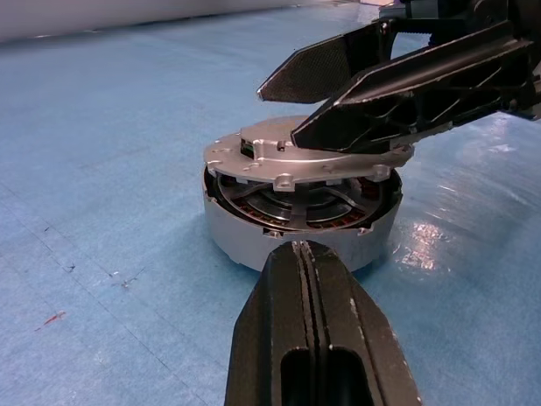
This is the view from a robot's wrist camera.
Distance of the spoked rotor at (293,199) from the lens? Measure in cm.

14.8

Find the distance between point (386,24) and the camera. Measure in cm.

15.8

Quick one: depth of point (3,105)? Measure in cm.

29.8

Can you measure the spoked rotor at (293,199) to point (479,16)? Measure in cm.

9.4

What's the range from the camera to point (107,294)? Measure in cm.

13.9

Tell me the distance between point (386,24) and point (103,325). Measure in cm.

17.5

